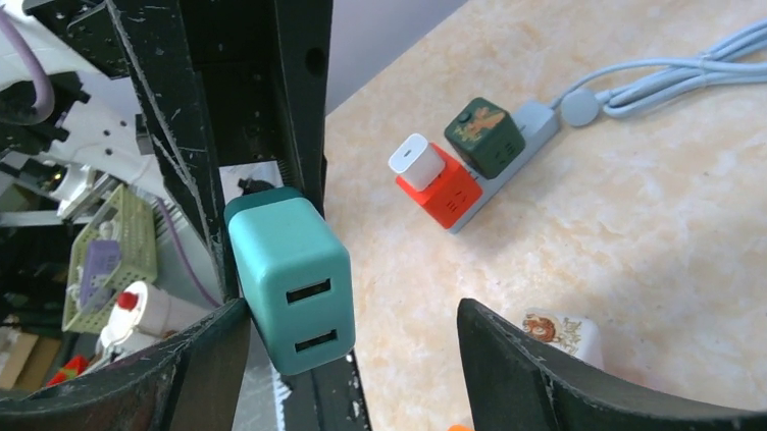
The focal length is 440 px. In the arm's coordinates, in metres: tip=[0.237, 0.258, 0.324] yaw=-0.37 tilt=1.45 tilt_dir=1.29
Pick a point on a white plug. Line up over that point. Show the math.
White plug: at (416, 163)
Going straight down, the gripper lands at: (352, 308)
Gap right in the picture: about -0.058 m (measured parallel to the ground, though from here the point appears right of the landing spot)
Gap up in the picture: about 0.235 m
Picture right, in the arm's axes = (cos(yaw), sin(yaw)) = (cos(-0.37), sin(-0.37)) = (0.932, -0.362)
Picture up, in the arm's axes = (-sin(yaw), cos(yaw)) = (0.362, 0.932)
Move = gap right * picture right + gap up * picture up = -0.058 * (0.932, -0.362) + 0.235 * (0.362, 0.932) = (0.031, 0.240) m
Target = tip + move = (0.237, 0.258) + (0.031, 0.240) = (0.268, 0.498) m
Distance to move = sqrt(0.031^2 + 0.240^2) = 0.242 m
Lined up before the move (within 0.02 m)? 0.242 >= 0.02, so no
